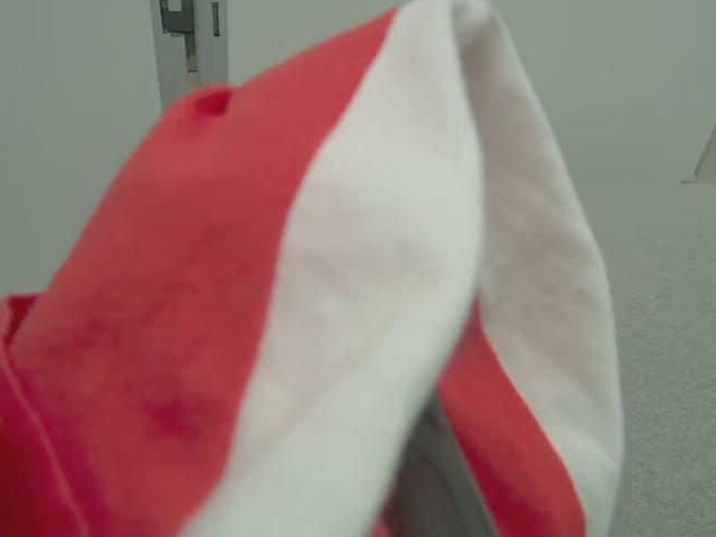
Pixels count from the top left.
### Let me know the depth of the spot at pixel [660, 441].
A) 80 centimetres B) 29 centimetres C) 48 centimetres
B

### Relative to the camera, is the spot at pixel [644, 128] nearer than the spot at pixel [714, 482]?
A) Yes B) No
B

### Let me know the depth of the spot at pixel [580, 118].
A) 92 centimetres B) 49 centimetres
A

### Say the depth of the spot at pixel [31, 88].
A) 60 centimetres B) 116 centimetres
A

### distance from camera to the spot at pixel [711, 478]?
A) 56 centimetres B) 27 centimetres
B

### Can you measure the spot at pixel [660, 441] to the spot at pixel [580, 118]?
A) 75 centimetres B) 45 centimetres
A

